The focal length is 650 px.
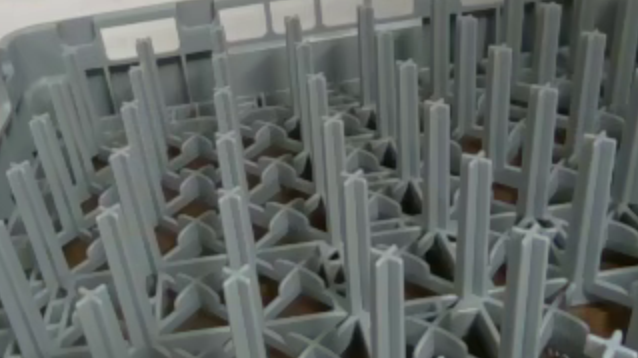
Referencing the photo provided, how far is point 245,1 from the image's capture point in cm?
48.2

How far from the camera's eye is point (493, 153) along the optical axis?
16.74 inches

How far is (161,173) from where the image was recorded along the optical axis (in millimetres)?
436

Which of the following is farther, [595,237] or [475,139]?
[475,139]

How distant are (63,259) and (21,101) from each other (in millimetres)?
161

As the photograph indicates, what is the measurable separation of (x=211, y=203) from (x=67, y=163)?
0.378ft

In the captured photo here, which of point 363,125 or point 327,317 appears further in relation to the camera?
point 363,125

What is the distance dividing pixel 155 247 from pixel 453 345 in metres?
0.17

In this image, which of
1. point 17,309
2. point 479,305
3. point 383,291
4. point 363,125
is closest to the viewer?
point 383,291

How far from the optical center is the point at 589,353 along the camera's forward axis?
0.971 ft

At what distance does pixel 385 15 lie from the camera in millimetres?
554

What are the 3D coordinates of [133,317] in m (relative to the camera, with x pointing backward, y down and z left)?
(-0.295, 0.064, 0.086)

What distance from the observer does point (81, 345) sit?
316 mm

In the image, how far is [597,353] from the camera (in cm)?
29.3

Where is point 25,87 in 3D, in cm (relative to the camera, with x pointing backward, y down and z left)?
(-46.1, -6.9, 22.1)

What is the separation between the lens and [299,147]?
1.510 ft

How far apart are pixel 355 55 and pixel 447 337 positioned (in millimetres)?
254
